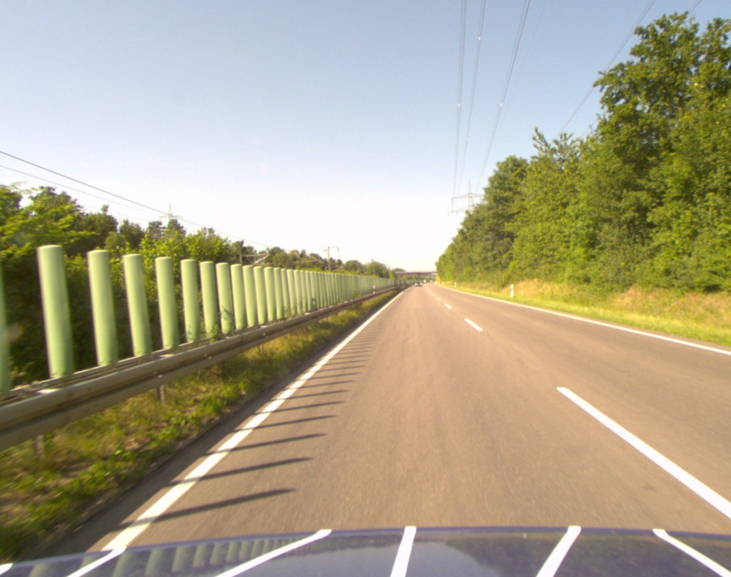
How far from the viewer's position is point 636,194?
2119cm

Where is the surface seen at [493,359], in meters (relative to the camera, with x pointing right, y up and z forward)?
(2.70, -1.46, 9.83)

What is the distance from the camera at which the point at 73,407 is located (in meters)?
4.31

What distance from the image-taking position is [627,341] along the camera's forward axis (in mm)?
11235

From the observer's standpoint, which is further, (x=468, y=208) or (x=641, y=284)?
(x=468, y=208)

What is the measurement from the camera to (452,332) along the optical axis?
49.0 ft

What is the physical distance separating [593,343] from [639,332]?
8.38 feet

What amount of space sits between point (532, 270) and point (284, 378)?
120ft

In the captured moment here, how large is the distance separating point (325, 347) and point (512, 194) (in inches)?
1356

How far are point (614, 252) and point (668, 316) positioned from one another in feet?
27.7

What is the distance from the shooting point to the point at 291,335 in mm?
11410

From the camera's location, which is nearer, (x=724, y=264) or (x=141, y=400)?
(x=141, y=400)

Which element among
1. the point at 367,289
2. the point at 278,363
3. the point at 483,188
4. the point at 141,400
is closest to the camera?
the point at 141,400

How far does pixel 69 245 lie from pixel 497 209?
151ft

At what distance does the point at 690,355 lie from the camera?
8942 mm

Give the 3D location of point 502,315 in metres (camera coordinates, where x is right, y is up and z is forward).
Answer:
(5.95, -1.14, 20.17)

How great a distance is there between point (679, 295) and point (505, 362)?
11.6m

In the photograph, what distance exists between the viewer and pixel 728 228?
567 inches

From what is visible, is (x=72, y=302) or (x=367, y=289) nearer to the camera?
(x=72, y=302)

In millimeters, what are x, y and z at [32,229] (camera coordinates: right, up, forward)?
(-5046, 900, 7990)

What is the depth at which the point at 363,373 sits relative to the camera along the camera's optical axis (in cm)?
897

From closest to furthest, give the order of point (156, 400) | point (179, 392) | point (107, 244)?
point (156, 400) → point (179, 392) → point (107, 244)

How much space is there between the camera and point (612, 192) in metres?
21.8
